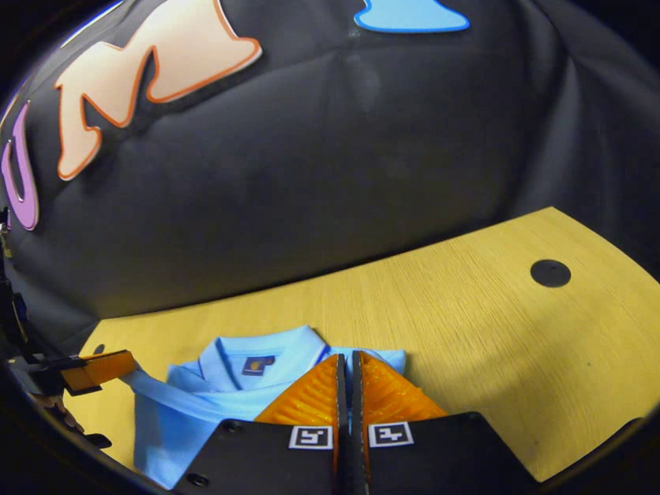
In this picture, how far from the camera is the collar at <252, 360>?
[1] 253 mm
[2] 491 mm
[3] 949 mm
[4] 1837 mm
1
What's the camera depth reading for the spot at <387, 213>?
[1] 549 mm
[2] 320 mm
2
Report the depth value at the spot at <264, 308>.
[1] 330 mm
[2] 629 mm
1
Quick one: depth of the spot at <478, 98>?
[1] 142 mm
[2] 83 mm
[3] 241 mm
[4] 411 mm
3
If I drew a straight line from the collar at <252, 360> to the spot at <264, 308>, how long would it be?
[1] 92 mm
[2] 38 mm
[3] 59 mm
1
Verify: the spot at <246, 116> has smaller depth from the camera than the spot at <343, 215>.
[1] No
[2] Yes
2
